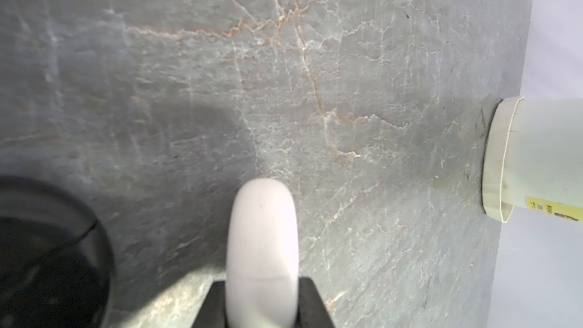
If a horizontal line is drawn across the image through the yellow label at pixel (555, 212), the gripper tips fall below it.
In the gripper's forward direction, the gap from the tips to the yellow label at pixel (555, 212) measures 20.4 cm.
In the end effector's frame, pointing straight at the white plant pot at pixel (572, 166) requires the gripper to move down.
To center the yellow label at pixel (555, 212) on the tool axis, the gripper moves 36.5 cm to the right and 14.6 cm down.
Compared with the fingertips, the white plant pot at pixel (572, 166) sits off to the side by 34.9 cm to the right.
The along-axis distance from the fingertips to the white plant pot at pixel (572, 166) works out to 19.9 cm.
